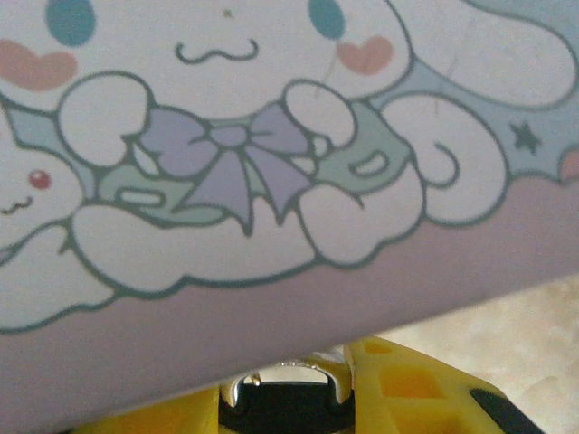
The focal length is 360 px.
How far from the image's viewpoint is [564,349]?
6.27 inches

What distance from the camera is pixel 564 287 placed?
0.164m

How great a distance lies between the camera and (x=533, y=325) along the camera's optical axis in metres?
0.157

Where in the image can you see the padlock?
(288, 378)

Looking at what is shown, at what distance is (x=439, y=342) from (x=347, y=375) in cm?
8.9

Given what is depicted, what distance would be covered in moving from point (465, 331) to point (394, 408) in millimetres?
108

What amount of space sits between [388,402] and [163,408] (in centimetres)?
3.7

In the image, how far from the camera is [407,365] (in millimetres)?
71

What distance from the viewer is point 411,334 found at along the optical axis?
0.140m

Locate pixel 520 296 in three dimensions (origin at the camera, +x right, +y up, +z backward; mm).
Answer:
(106, -34, -157)

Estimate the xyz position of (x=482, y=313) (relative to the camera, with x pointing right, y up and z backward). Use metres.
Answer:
(0.085, -0.040, -0.150)

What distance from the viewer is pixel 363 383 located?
0.066 metres

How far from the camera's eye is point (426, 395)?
2.48 inches

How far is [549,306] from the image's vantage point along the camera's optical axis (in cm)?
16.1
